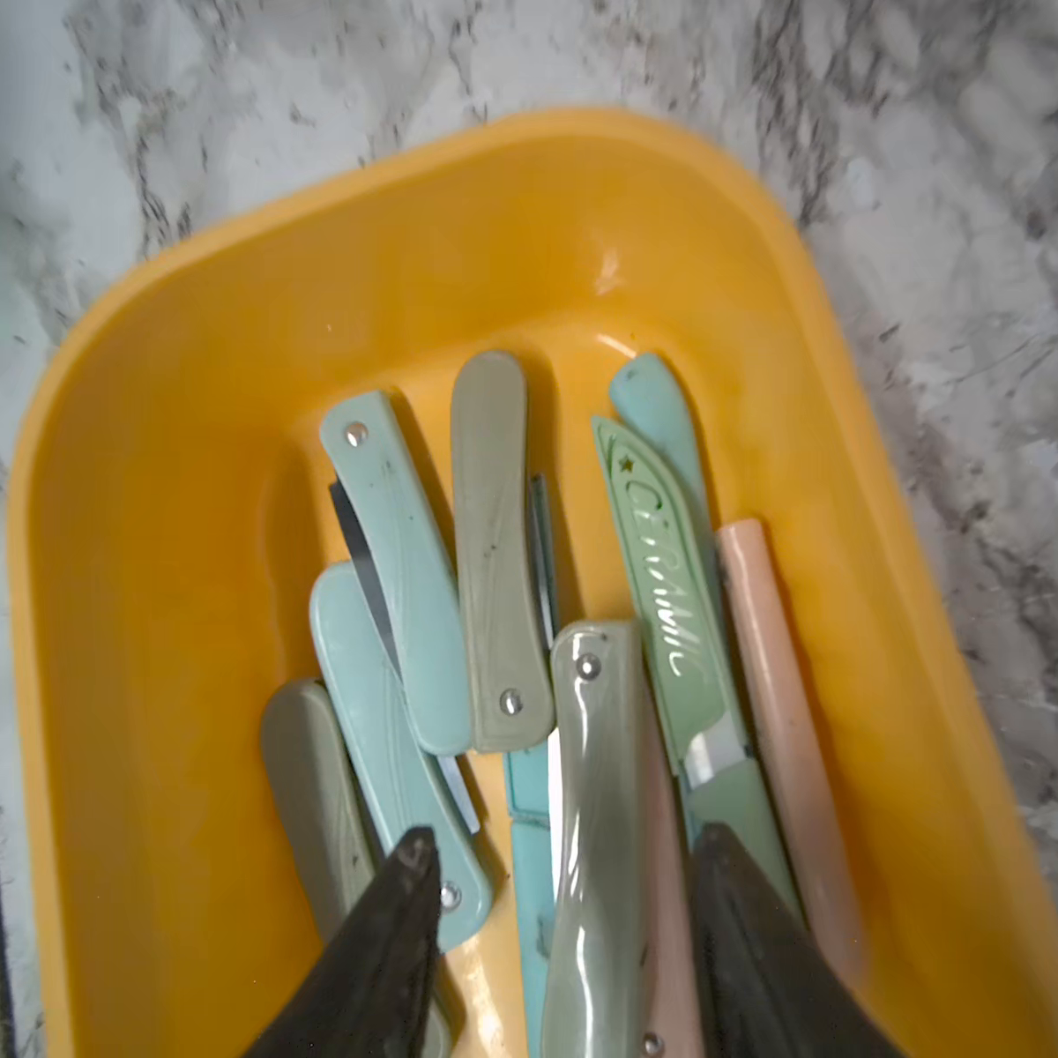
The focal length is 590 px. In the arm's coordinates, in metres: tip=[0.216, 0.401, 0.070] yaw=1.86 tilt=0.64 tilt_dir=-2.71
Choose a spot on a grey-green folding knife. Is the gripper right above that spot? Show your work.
Grey-green folding knife: at (593, 778)
Spot straight below the gripper: (573, 792)
Error right in the image ≈ 0.004 m
Error up in the image ≈ 0.003 m
Image right, in the arm's axes = (cos(yaw), sin(yaw)) = (cos(1.86), sin(1.86)) = (-0.285, 0.958)
Image up, in the arm's axes = (-sin(yaw), cos(yaw)) = (-0.958, -0.285)
Move = error right × image right + error up × image up = 0.004 × (-0.285, 0.958) + 0.003 × (-0.958, -0.285) = (-0.004, 0.003) m
New position = tip + move = (0.216, 0.401) + (-0.004, 0.003) = (0.212, 0.404) m
Length of the move = √((-0.004)² + 0.003²) = 0.005 m
Lined up (within 0.02 m)? 0.005 < 0.02, so yes
